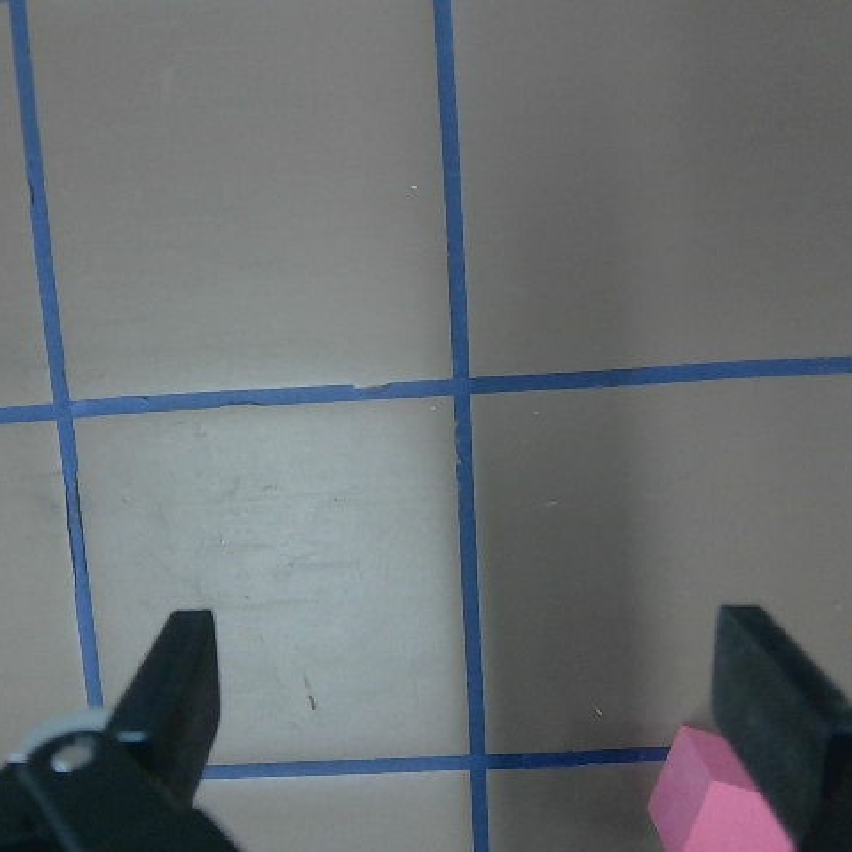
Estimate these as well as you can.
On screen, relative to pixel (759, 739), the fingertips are higher.
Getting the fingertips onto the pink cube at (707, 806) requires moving 0.147 metres right, 0.227 metres down and 0.255 metres forward.
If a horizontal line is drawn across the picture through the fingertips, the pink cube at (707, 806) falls below it.
